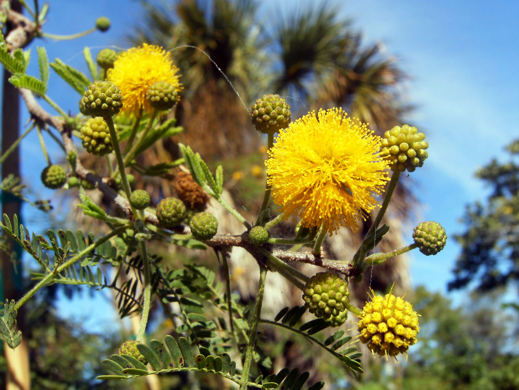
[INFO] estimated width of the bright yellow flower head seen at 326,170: 1.2 centimetres
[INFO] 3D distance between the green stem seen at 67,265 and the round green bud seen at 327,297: 2.5 centimetres
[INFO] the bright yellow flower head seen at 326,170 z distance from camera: 5.4 centimetres
